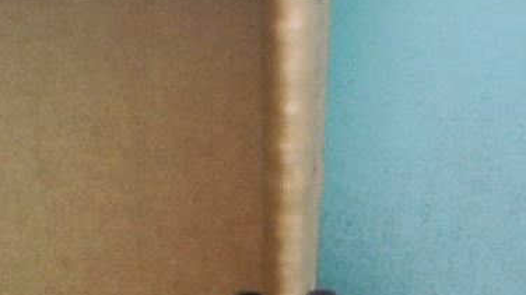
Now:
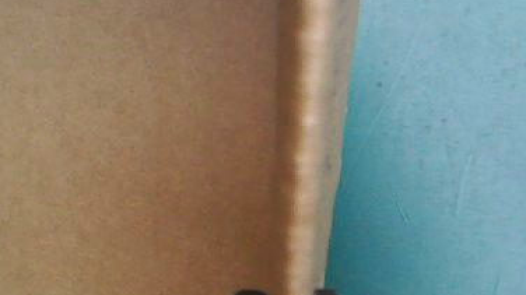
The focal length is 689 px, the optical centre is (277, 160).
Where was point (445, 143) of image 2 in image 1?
[467, 250]
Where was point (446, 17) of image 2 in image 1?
[476, 171]
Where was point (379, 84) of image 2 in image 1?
[427, 206]
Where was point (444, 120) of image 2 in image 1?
[468, 236]
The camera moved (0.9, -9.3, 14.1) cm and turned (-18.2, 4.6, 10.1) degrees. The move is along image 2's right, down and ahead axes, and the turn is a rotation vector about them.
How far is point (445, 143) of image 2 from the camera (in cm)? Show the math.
In image 1: (467, 250)
Lens distortion: small
Corrected for the turn = (467, 250) rotated by (18.2, -4.6, -10.1) degrees = (404, 0)
Disparity in y = 0 − 143 = -143 px
Pixels from centre = 0 − 160 = -160 px
Depth = (focal length × move down − pixels from centre × move ahead) / disparity = (689 × (-9.3) − (-160) × 14.1) / (-143) = (-6407.7 − (-2256)) / (-143) = -4151.7 / (-143) = 29.0 cm
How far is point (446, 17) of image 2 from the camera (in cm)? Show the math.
In image 1: (476, 171)
Lens distortion: small
Corrected for the turn = (476, 171) rotated by (18.2, -4.6, -10.1) degrees = (405, -84)
Disparity in y = -84 − 17 = -101 px
Pixels from centre = -84 − 160 = -244 px
Depth = (focal length × move down − pixels from centre × move ahead) / disparity = (689 × (-9.3) − (-244) × 14.1) / (-101) = (-6407.7 − (-3440.4)) / (-101) = -2967.3 / (-101) = 29.4 cm
